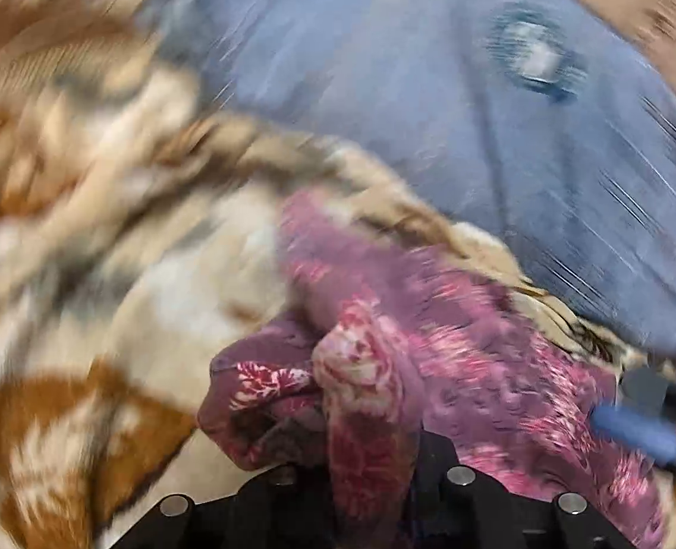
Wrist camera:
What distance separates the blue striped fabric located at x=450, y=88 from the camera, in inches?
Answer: around 15.8 inches
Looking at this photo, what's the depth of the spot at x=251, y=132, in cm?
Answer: around 33.6 centimetres
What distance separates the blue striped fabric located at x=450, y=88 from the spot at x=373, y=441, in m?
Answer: around 0.446 metres
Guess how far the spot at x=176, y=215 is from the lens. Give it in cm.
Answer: around 27.2 centimetres
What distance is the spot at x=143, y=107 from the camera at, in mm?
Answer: around 278 millimetres
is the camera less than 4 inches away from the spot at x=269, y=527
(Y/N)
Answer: Y
